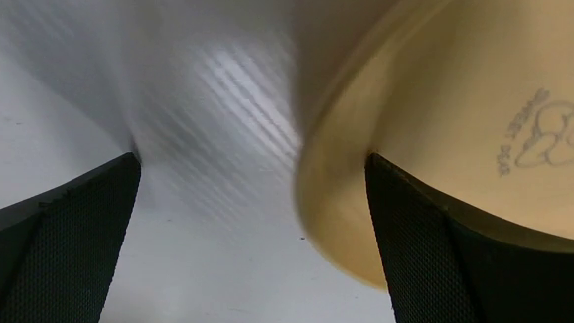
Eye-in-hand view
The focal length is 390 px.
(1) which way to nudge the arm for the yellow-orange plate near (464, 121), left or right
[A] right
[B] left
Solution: A
